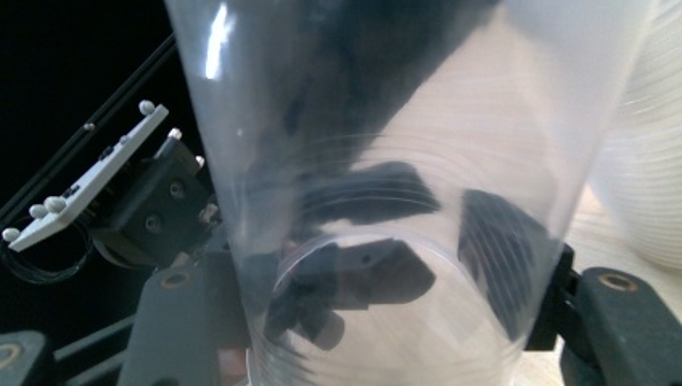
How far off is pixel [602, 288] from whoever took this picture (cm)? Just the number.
6.7
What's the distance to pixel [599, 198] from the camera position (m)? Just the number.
0.173
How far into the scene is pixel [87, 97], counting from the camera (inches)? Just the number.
38.3
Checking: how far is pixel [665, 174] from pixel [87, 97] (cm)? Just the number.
121.0
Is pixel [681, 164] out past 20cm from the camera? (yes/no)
No.
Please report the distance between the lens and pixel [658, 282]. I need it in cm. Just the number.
17.5
